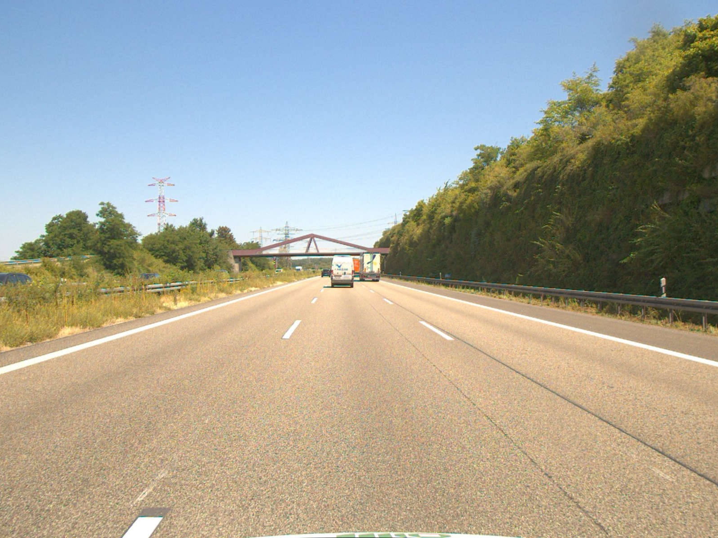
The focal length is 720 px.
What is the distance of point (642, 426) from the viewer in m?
7.28

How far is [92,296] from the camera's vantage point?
71.1ft

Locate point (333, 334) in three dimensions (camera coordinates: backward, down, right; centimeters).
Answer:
(-1723, 149, -61)

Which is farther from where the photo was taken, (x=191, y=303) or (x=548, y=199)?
(x=548, y=199)

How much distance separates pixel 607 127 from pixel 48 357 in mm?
31938

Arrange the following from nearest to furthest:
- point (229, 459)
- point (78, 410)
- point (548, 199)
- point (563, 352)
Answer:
point (229, 459), point (78, 410), point (563, 352), point (548, 199)

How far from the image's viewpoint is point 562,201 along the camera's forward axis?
44595mm

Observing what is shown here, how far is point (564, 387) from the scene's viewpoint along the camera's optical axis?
9629mm

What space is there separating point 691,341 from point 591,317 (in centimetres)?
809

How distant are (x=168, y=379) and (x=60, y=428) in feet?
10.0

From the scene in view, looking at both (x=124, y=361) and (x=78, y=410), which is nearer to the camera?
(x=78, y=410)

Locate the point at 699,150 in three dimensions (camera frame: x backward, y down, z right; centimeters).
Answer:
(-2757, -429, 1296)

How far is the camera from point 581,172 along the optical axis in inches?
1602

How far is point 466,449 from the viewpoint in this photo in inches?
250

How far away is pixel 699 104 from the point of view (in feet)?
91.6

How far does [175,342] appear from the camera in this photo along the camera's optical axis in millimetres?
14943

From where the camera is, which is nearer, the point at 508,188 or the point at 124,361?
the point at 124,361

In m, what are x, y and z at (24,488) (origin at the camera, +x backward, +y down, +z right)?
(-5.02, 1.46, -2.32)

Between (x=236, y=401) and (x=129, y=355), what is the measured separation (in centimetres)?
512

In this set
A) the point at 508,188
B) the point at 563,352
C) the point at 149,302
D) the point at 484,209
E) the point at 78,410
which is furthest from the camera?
the point at 484,209

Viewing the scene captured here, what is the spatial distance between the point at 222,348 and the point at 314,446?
8.07 meters

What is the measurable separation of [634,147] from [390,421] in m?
31.1

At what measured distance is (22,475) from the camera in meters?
5.30
